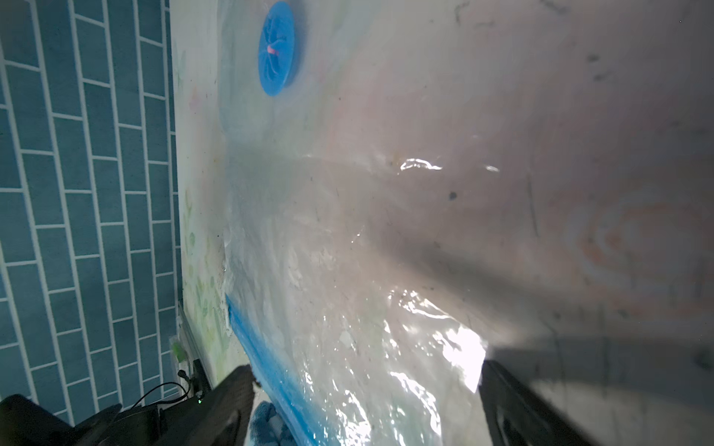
To grab the round blue valve @ (276, 48), do I steer left or right?
A) right
B) left
B
To aim straight at the round blue valve @ (276, 48), how far up or down in the gripper frame should the gripper travel?
A) up by 4.7 inches
B) down by 4.7 inches
A
Report the distance the round blue valve @ (276, 48) lies ahead of the fingertips along the gripper's heading.
A) 6.6 inches
B) 4.3 inches
C) 10.3 inches
D) 2.7 inches
A
